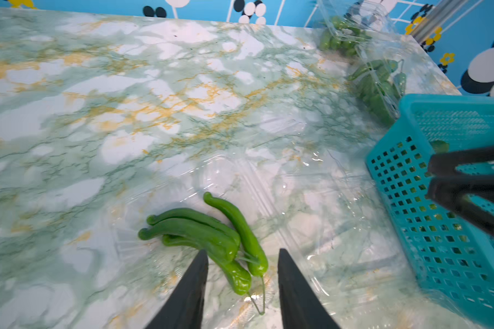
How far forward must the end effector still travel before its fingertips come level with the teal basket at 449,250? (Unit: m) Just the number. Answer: 0.074
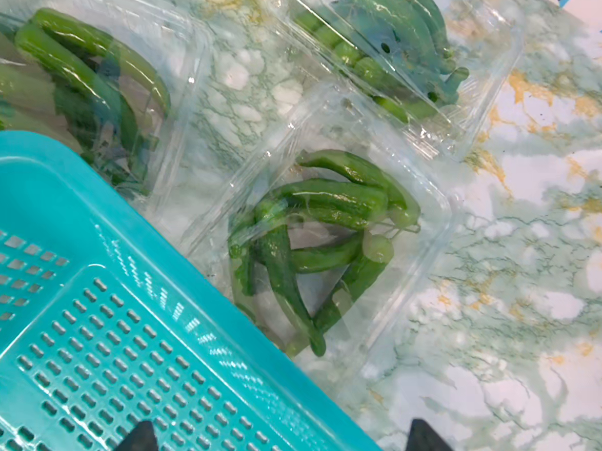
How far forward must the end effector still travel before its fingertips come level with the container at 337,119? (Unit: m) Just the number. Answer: 0.247
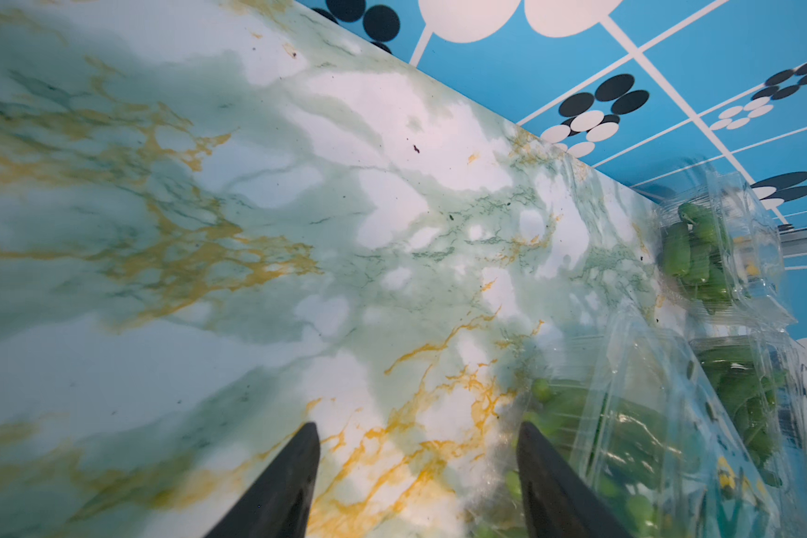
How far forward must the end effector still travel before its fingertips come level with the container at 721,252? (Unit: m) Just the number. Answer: 0.226
